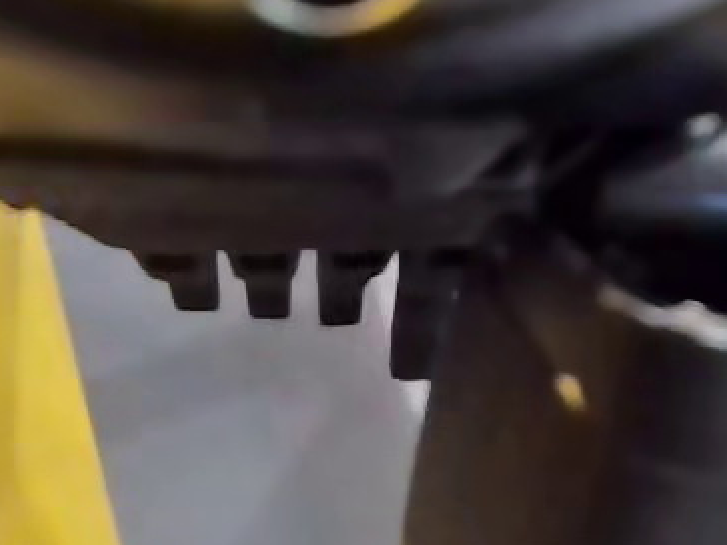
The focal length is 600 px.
How far off is point (181, 249) from whoever took this picture, in mm? -> 76 millimeters
Point (393, 97) is how far from the camera, in mm? -> 52 millimeters
Report the depth value at point (481, 33). Give it in mm. -> 50 millimeters
In this picture, how far from the camera is point (233, 229), in mm? -> 69 millimeters
what is distance between point (671, 97) and point (393, 97)
Give it in mm. -> 22 millimeters
Report the depth value at point (615, 209). Give it in mm. -> 54 millimeters
